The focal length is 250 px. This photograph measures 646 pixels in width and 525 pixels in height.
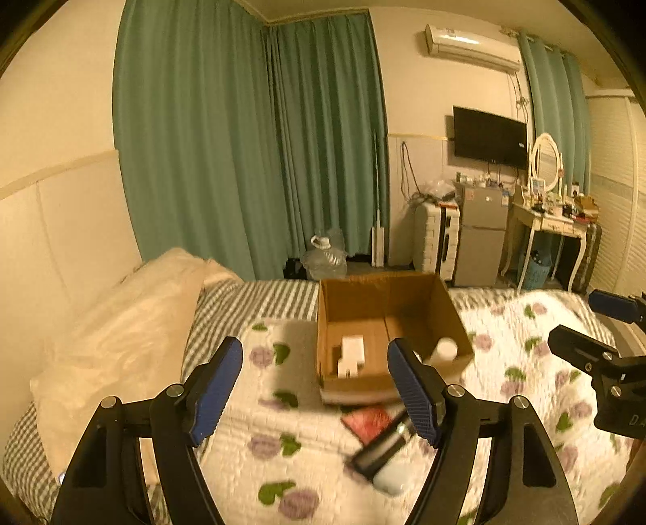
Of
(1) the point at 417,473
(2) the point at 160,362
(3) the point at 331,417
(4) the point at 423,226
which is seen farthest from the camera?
(4) the point at 423,226

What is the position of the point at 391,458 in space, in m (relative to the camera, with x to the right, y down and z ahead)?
(0.108, 0.250, 0.263)

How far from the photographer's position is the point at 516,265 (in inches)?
69.73

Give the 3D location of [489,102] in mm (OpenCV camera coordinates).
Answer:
(1479, -1464, 1290)

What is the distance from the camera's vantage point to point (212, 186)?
3.871ft

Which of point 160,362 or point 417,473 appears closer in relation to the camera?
point 417,473

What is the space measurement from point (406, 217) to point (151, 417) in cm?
219.6

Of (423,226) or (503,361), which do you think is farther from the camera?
(423,226)

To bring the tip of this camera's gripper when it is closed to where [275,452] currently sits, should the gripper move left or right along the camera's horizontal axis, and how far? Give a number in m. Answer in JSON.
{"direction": "left", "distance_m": 0.049}

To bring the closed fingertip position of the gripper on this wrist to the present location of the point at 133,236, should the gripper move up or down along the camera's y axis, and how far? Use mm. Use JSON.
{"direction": "up", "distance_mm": 177}

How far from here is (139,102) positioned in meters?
0.628

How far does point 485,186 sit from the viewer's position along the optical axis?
4.578ft

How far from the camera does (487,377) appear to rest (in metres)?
0.329

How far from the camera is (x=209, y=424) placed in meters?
0.070

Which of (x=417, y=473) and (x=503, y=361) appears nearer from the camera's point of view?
(x=417, y=473)

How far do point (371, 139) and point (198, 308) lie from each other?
1.957 meters

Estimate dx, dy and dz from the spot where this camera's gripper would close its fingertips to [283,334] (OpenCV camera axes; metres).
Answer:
(-0.056, 0.072, 0.323)

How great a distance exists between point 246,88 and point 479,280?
226.9 centimetres

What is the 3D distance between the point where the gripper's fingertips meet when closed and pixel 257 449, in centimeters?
24.6

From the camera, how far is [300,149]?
1.986 metres

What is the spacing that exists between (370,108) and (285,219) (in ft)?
4.156

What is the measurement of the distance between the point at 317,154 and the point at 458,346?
2050mm

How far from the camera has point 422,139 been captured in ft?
5.456

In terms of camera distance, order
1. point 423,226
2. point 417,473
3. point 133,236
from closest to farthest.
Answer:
1. point 417,473
2. point 133,236
3. point 423,226

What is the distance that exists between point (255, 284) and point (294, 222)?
1676 mm

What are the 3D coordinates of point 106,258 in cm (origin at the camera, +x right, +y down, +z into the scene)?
(-65.6, -5.9, 58.5)

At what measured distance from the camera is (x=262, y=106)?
1.597 meters
